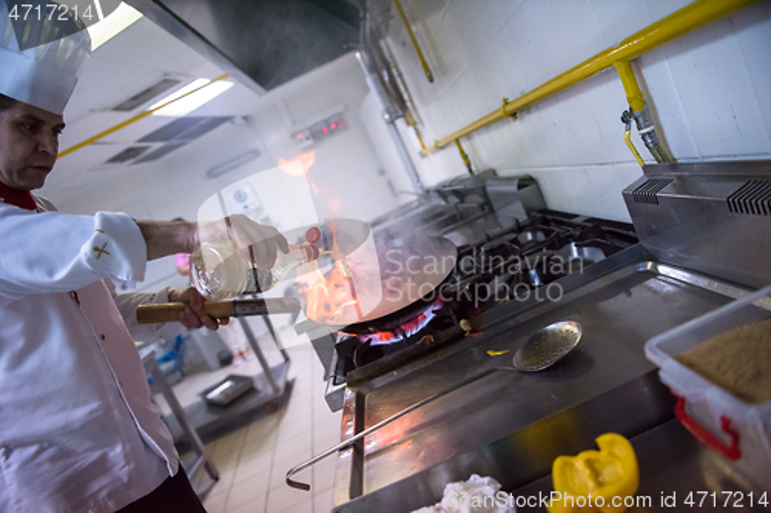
estimated depth of the frying pan (cm) = 99.3
distance between the metal ladle seen at (525, 361) and the frying pan seen at (372, 288) (cm) = 40.0
excess range of the surface at (426, 322) relative to the metal ladle seen at (525, 361) (cm) = 18.3
camera-to-surface at (10, 342) distance (cm) = 74.4
the surface at (107, 244) distance from viewpoint (cm) = 59.3
viewer distance to the surface at (417, 347) (cm) = 80.5
